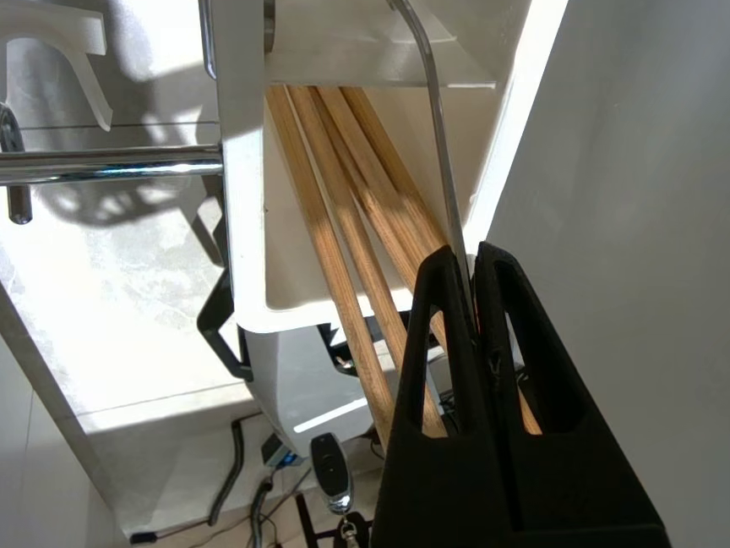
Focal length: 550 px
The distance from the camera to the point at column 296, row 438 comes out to 34.1 inches.
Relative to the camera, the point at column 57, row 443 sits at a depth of 35.5 inches.
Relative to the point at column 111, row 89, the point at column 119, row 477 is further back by 21.6 inches.
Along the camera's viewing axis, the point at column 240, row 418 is 47.7 inches out.
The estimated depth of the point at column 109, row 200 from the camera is 30.8 inches.
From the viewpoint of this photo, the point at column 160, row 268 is 34.9 inches away.
